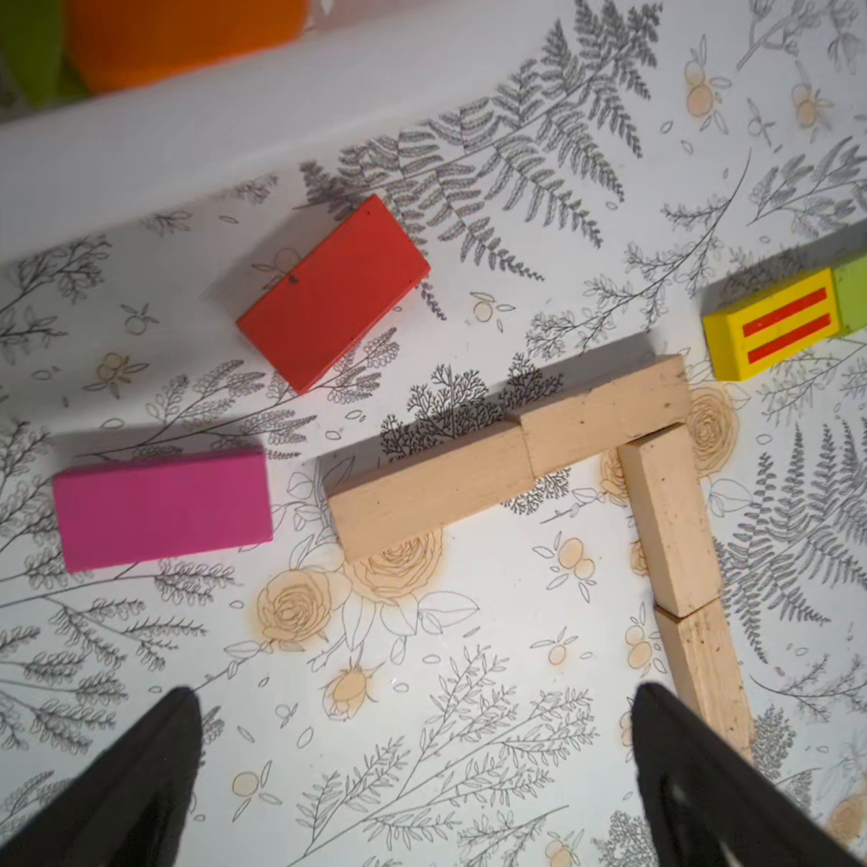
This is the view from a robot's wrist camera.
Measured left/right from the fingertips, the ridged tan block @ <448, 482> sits 0.014m right.
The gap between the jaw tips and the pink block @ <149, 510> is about 0.100m.
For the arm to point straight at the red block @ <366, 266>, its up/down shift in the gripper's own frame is 0.061m up.
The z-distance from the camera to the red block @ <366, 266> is 0.158m.
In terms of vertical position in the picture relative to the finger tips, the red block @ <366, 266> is further up.
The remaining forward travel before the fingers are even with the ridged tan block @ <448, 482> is 0.085m.
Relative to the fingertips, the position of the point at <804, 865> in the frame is lower.
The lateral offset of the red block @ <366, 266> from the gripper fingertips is 0.014m left.
